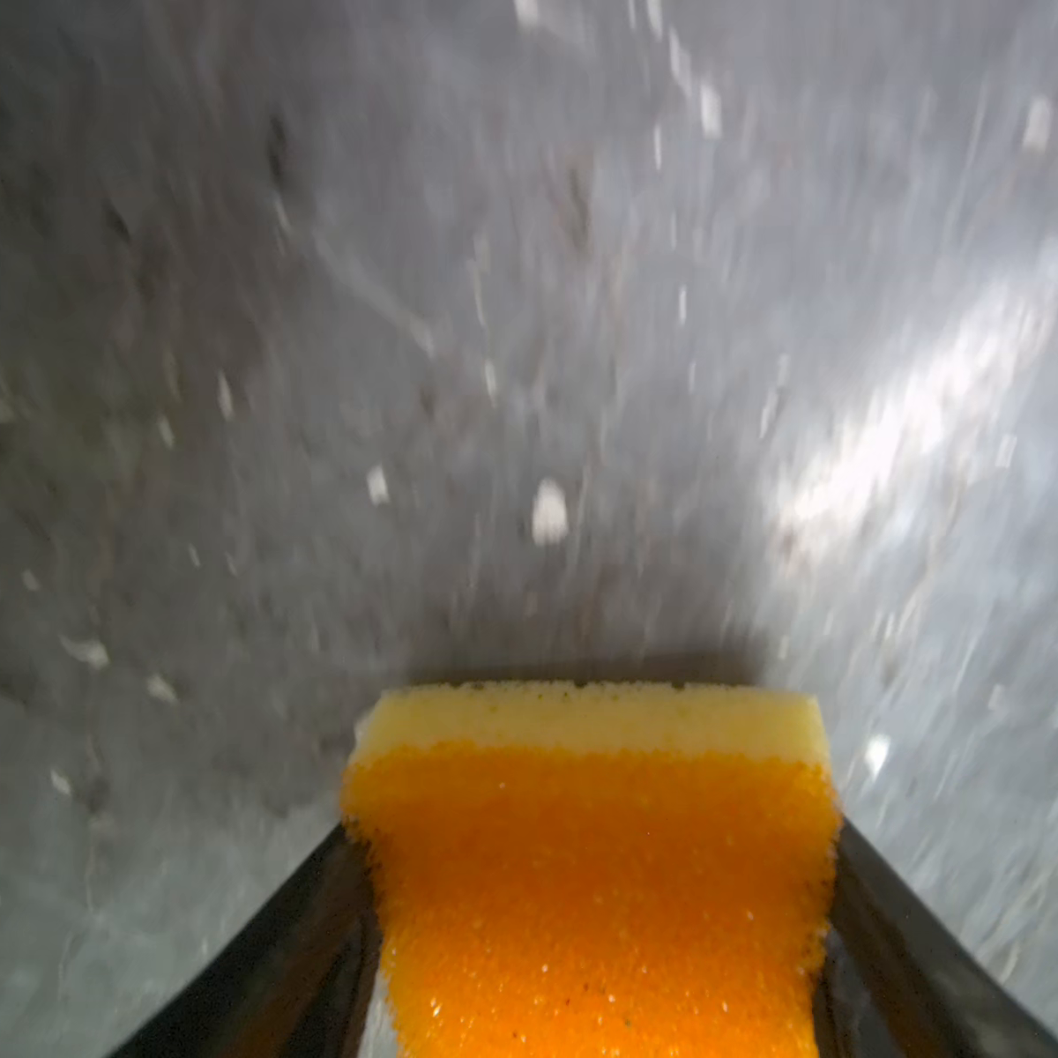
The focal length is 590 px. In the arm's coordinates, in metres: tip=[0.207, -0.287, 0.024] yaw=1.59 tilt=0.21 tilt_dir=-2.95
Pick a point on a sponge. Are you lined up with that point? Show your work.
Sponge: pixel (594, 871)
Going straight down, the gripper lands at: (587, 845)
Error right in the picture ≈ 0.001 m
Error up in the picture ≈ 0.010 m (measured in the arm's xy plane; from this camera angle, the point appears below the landing spot)
Picture right, in the arm's axes = (cos(yaw), sin(yaw)) = (cos(1.59), sin(1.59)) = (-0.019, 1.000)
Picture up, in the arm's axes = (-sin(yaw), cos(yaw)) = (-1.000, -0.019)
Move = error right * picture right + error up * picture up = 0.001 * (-0.019, 1.000) + 0.010 * (-1.000, -0.019) = (-0.010, 0.001) m
Goal = tip + move = (0.207, -0.287) + (-0.010, 0.001) = (0.197, -0.286) m
Length of the move = sqrt((-0.010)^2 + 0.001^2) = 0.010 m
Lined up (within 0.02 m)? 0.010 < 0.02, so yes
